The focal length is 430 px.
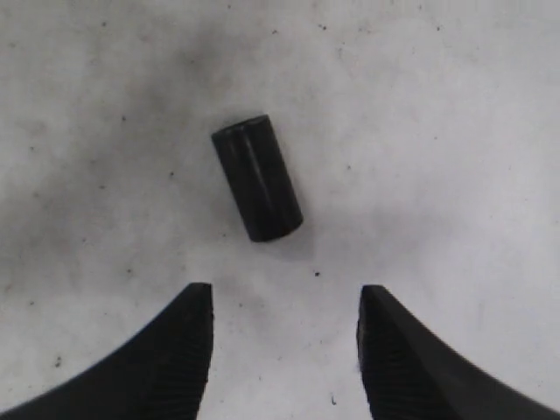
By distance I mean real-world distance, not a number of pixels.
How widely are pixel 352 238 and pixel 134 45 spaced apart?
0.092 metres

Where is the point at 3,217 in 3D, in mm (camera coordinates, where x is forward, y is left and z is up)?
(118, 75, -7)

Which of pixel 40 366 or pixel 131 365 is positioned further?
pixel 40 366

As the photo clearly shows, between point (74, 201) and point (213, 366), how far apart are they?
0.068 m

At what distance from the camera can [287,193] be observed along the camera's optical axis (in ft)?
0.416

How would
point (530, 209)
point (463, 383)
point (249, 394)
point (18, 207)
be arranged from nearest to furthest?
point (463, 383)
point (18, 207)
point (249, 394)
point (530, 209)

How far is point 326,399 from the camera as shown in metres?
0.157

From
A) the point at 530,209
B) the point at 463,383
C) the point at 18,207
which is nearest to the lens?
the point at 463,383

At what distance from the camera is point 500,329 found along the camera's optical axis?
17.8 centimetres

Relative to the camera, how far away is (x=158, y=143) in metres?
0.128

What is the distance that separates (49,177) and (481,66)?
147 mm

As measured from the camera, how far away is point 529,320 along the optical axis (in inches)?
7.17

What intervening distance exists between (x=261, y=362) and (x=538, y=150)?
0.132m

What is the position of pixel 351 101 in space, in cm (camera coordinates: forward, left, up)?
(14.4, -2.4, 3.0)

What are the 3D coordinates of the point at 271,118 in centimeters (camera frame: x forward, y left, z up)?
(13.7, 0.3, 2.3)

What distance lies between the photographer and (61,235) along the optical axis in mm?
123

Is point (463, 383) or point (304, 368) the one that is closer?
point (463, 383)

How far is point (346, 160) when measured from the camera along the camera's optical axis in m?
0.147

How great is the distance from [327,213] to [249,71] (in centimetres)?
5.3

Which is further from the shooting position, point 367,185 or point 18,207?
point 367,185

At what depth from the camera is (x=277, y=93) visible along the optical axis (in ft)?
0.447

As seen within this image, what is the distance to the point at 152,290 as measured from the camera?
5.23 inches

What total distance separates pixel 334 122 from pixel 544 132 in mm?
89
